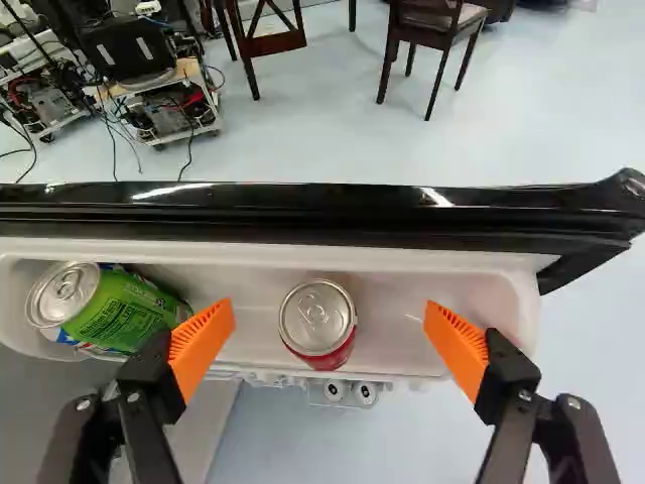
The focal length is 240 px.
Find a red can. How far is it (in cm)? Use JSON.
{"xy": [316, 312], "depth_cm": 16.5}
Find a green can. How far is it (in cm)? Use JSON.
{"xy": [95, 308], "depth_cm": 16.2}
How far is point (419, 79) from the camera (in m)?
1.728
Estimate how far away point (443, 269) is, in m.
0.140
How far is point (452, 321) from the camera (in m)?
0.148
